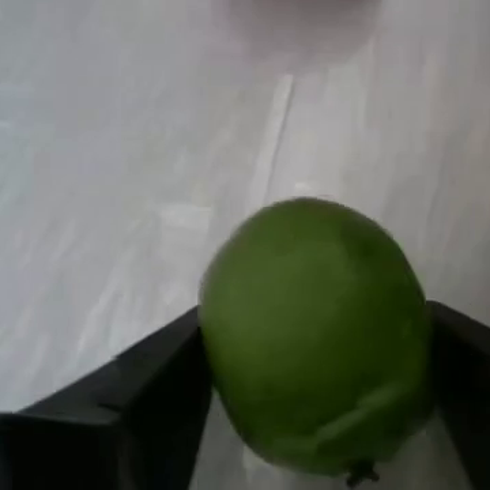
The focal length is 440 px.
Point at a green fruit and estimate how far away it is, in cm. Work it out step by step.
Pixel: (313, 334)
Opposite edges: (209, 363), (429, 319)
Size in the image = sqrt((429 - 209)^2 + (363 - 319)^2) = 224 px
True size ≈ 4.4 cm
Distance = focal length * true size / size in the image = 440 * 4.4 / 224 = 8.6 cm
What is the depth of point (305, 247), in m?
0.084
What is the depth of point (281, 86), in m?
0.133
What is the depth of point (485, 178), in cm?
11.9
